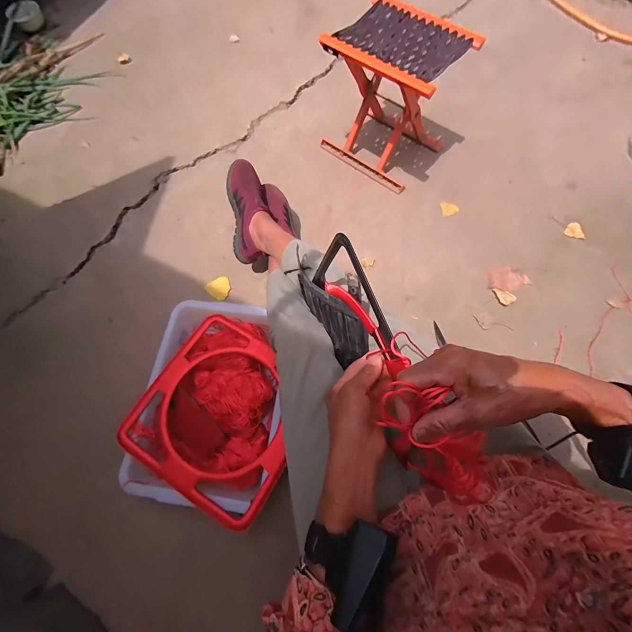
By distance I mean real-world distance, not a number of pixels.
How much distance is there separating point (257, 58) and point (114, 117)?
1.982 ft

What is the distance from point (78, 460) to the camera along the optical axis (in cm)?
76.1

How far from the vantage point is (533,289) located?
0.878 m

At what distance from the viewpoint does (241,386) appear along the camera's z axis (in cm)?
71.0

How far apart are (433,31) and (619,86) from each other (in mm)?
1019

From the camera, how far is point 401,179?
1.019 m

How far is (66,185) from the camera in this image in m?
1.048

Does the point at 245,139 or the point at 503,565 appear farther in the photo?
the point at 245,139

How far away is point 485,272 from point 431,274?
155 millimetres

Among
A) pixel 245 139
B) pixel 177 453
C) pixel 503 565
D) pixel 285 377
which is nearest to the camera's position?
pixel 503 565

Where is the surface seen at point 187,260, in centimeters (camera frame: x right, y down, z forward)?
(-37.4, -16.2, 93.3)

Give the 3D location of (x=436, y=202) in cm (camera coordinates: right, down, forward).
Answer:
(37.9, -35.6, 98.7)

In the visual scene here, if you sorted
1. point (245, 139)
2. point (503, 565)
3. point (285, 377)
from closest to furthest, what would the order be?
point (503, 565), point (285, 377), point (245, 139)

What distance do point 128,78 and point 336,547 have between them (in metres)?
1.678

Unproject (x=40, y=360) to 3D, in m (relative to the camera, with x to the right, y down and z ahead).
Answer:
(-0.726, 0.115, 0.853)

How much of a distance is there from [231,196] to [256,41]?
996 mm

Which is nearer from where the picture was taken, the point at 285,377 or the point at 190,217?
the point at 285,377

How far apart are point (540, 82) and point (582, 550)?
161.5cm

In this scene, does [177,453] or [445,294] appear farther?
[445,294]

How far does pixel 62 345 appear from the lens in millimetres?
881

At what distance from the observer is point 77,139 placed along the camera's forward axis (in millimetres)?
1126

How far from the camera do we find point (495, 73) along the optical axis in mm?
1224

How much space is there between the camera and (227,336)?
0.783 meters
